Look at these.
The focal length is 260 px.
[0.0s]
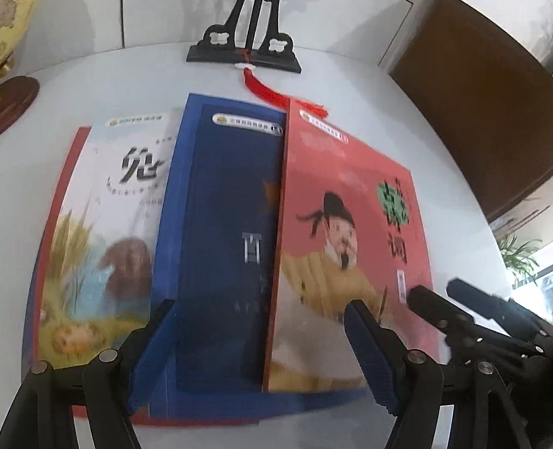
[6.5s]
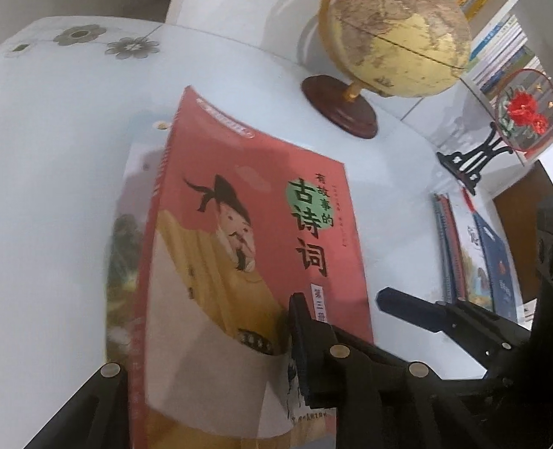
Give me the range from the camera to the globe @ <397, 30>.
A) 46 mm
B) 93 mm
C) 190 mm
C
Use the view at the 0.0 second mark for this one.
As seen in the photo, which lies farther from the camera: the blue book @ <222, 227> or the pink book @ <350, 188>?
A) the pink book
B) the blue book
A
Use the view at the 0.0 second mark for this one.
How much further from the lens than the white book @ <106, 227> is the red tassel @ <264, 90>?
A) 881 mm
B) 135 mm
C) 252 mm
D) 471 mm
B
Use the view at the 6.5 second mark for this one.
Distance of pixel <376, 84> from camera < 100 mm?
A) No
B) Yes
A
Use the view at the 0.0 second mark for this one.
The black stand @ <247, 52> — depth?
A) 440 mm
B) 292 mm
B
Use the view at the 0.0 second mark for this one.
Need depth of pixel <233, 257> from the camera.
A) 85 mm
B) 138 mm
B
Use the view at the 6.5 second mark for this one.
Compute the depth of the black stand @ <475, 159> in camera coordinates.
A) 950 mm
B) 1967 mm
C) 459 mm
C
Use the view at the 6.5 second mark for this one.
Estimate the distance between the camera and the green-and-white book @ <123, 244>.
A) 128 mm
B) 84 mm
A
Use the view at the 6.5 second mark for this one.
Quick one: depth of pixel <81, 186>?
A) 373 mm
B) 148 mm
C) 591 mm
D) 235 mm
B
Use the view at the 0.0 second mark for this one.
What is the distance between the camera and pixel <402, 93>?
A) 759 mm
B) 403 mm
B
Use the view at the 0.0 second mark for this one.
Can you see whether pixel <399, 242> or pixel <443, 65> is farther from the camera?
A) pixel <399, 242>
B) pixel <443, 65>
B
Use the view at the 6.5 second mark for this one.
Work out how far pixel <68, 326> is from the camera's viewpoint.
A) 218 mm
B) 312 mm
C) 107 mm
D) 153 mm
C
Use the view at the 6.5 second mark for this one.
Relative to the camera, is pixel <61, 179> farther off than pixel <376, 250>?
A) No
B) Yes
A
